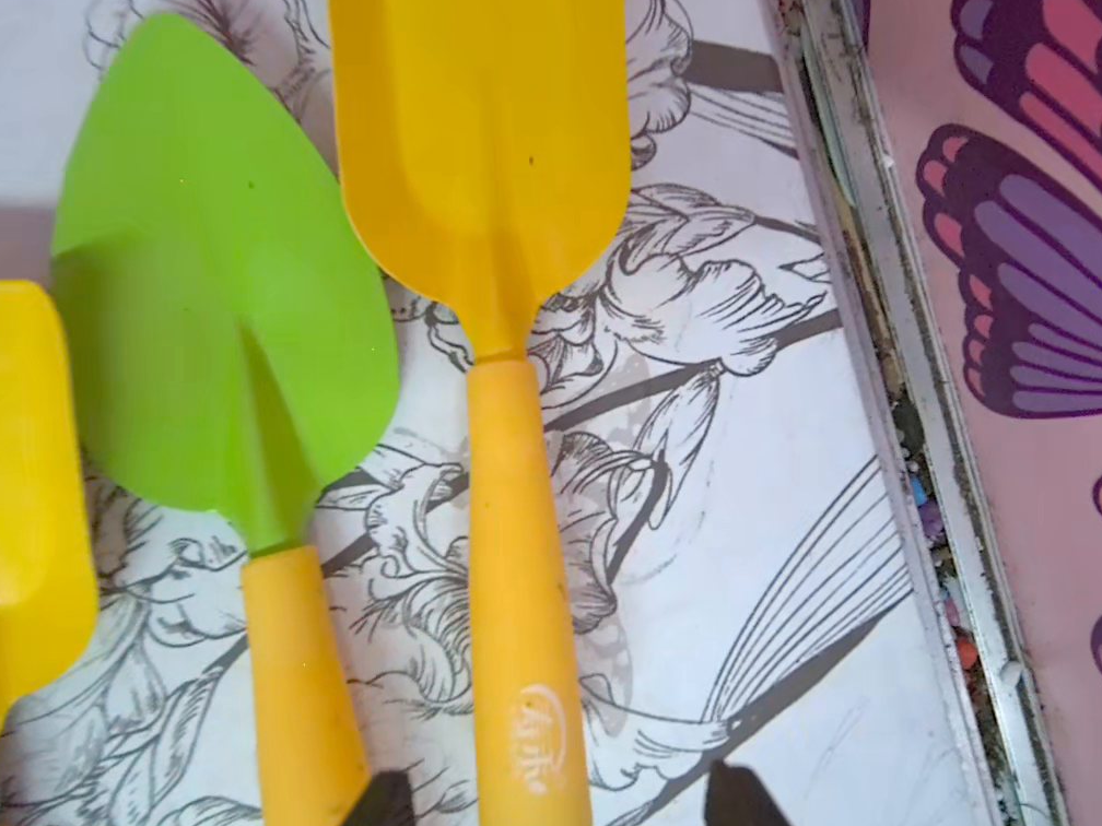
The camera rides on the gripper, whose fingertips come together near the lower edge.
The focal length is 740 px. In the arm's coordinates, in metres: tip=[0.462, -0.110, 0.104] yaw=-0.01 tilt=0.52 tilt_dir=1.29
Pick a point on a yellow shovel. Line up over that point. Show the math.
Yellow shovel: pixel (473, 94)
Where the gripper would land: (522, 657)
Gap right in the picture ≈ -0.012 m
Gap up in the picture ≈ 0.120 m
Picture right, in the arm's axes = (cos(yaw), sin(yaw)) = (cos(-0.01), sin(-0.01)) = (1.000, -0.010)
Picture up, in the arm's axes = (-sin(yaw), cos(yaw)) = (0.010, 1.000)
Move = gap right × picture right + gap up × picture up = -0.012 × (1.000, -0.010) + 0.120 × (0.010, 1.000) = (-0.011, 0.120) m
Goal = tip + move = (0.462, -0.110) + (-0.011, 0.120) = (0.451, 0.010) m
Distance to move = √((-0.011)² + 0.120²) = 0.121 m
Lined up before moving (within 0.02 m)? 0.121 ≥ 0.02, so no
